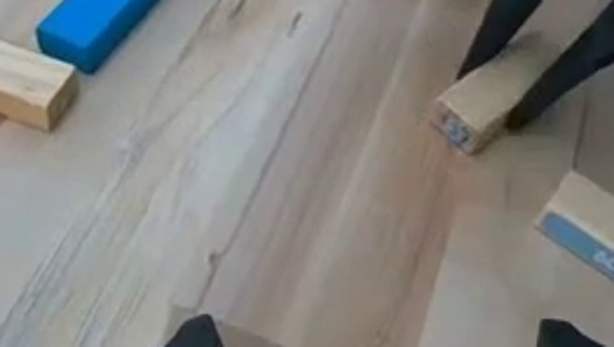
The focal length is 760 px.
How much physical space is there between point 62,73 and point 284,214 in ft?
0.33

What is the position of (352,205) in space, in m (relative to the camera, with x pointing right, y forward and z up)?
(0.018, 0.297, -0.013)

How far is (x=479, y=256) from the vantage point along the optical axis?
0.29 meters

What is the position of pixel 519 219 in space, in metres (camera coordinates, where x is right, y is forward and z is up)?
(0.085, 0.306, -0.019)

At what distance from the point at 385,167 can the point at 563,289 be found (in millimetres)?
84

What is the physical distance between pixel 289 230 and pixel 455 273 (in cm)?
6.5

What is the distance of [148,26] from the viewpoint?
13.29 inches

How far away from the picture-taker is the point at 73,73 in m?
0.29

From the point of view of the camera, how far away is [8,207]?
269 millimetres

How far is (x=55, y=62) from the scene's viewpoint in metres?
0.29

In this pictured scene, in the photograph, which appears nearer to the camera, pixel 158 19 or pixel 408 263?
pixel 408 263

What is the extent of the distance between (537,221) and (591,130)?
0.227 feet

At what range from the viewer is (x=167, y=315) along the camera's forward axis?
0.25 meters

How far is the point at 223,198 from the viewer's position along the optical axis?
0.944 ft

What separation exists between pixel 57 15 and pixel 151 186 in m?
0.09

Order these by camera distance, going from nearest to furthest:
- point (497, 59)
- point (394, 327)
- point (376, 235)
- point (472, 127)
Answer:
point (394, 327) < point (376, 235) < point (472, 127) < point (497, 59)

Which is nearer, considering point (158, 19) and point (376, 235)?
point (376, 235)

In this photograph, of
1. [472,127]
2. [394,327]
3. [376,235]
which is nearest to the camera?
[394,327]

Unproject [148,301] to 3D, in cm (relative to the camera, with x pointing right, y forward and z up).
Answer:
(-5.4, 25.5, -4.4)

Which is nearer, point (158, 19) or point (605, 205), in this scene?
point (605, 205)

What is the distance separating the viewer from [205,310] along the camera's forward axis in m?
0.26

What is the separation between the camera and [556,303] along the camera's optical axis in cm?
28.4

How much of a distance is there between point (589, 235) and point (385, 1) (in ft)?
0.51
